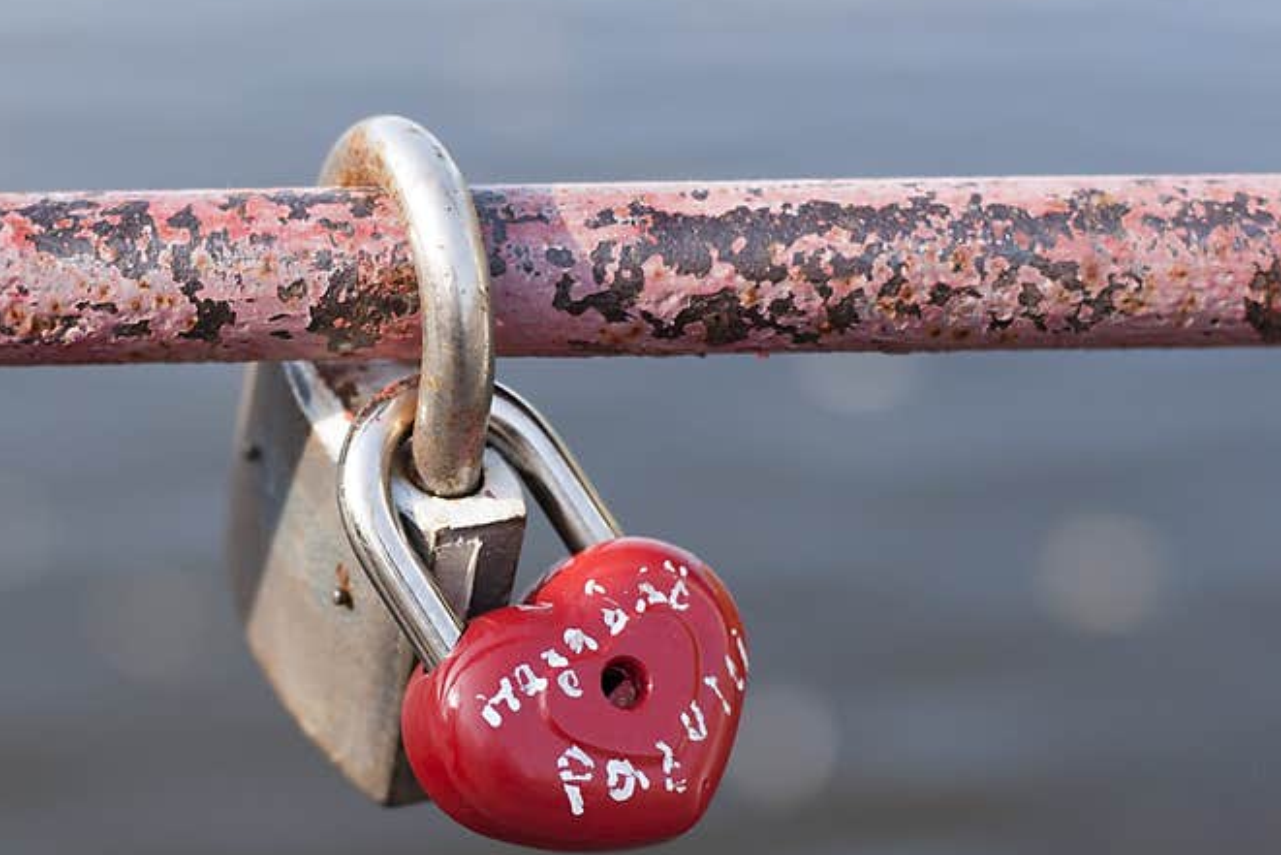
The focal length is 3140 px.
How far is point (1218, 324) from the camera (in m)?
0.38
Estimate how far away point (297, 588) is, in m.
0.45
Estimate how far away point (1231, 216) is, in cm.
38.1
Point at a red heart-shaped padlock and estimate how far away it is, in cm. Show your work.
Pixel: (586, 704)
Endpoints: (435, 797), (737, 611)
Apparent span = √((737 − 435)² + (797 − 611)²) = 355 px
True span ≈ 4.4 cm
Depth = focal length × true span ÷ apparent span = 3140 × 4.4 ÷ 355 = 38.9 cm
